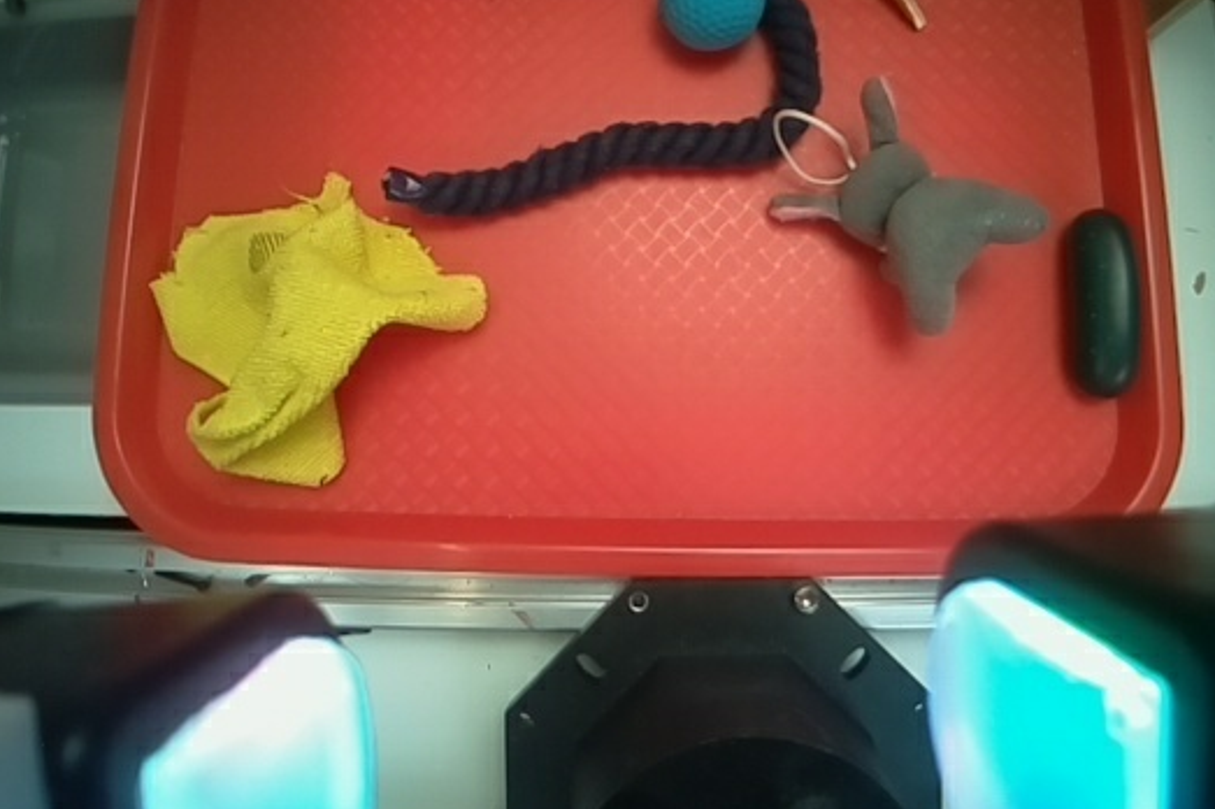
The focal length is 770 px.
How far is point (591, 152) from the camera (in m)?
0.289
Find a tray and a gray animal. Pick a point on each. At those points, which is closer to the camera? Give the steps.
Tray: at (649, 435), depth ≈ 29.4 cm
Gray animal: at (925, 215), depth ≈ 25.8 cm
Depths: 25.8 < 29.4
Closer: gray animal
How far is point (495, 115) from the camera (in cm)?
30.7
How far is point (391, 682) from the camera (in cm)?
28.5
